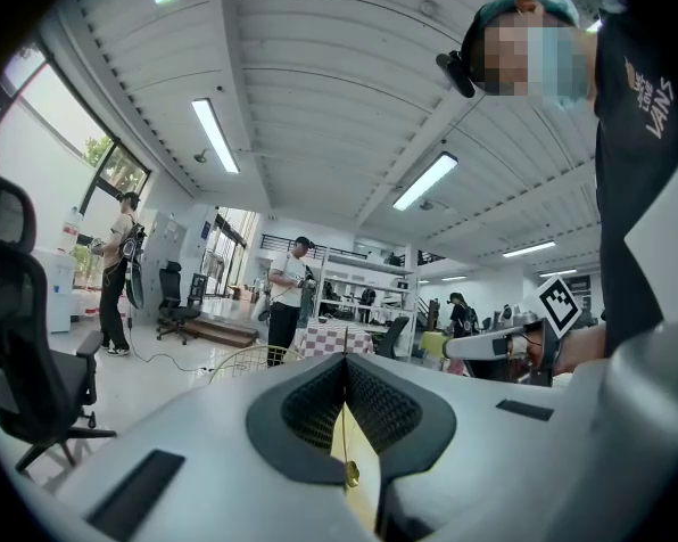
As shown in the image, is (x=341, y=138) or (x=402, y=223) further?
(x=402, y=223)

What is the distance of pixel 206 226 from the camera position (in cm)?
378.5

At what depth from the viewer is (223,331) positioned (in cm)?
274.8

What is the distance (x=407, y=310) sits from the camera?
3.698 m

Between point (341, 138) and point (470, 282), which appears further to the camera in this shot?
point (470, 282)

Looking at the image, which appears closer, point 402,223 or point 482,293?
point 402,223

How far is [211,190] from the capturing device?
321.7 cm

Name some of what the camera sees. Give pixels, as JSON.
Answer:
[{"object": "spoon", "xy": [345, 445]}]

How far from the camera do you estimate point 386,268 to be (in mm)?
3561

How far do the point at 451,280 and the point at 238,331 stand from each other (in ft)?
21.514

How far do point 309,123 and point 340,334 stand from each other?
2384 millimetres

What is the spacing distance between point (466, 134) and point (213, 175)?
4.158m

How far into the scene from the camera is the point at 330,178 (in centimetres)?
270.1

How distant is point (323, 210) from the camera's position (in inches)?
149.79

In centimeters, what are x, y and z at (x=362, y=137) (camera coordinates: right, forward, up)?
(28.2, 180.4, 166.0)

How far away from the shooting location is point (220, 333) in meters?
2.662

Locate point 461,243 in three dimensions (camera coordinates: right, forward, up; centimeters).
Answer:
(328.7, 400.2, 76.2)

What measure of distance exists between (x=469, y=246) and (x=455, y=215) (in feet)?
5.733
